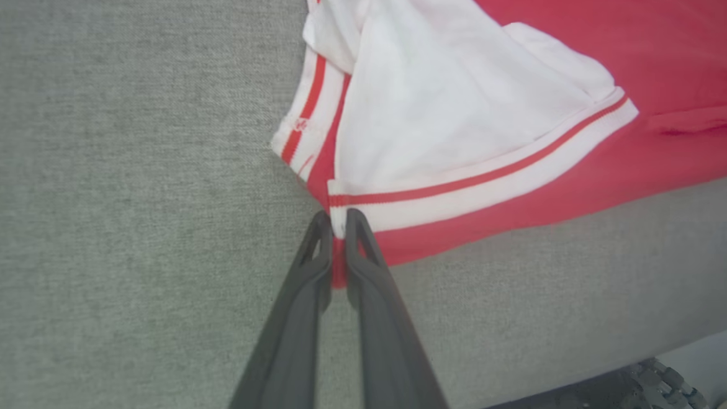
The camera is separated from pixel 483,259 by 0.145 m.
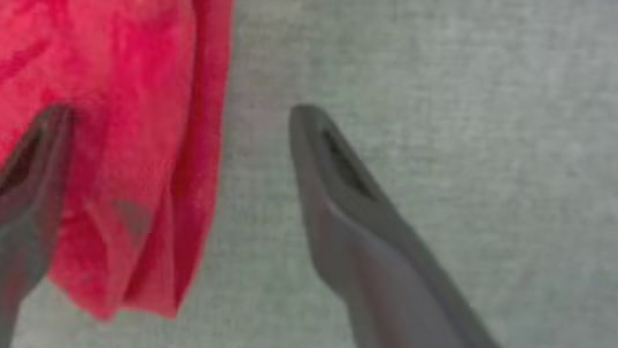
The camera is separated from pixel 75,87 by 0.098 m.
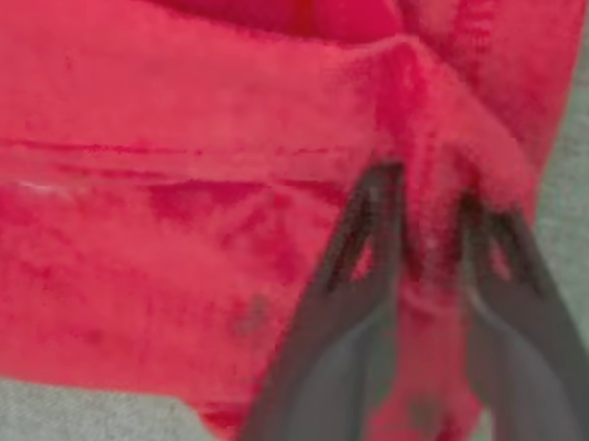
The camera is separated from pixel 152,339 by 0.129 m.
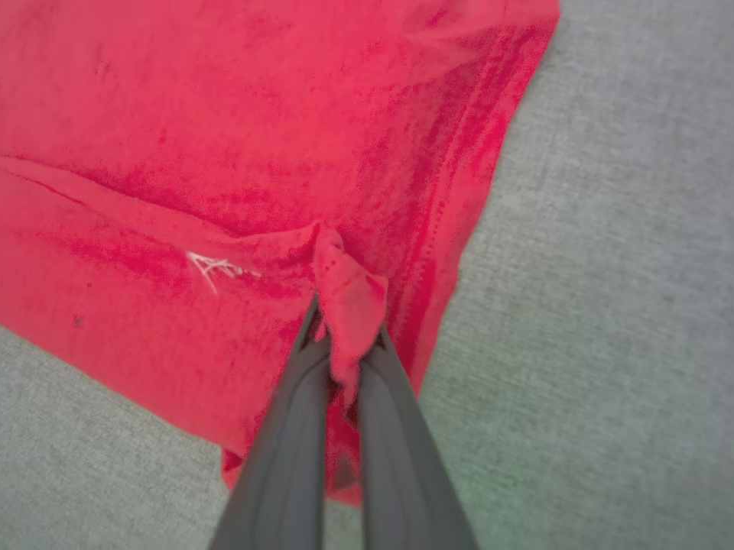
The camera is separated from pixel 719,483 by 0.107 m.
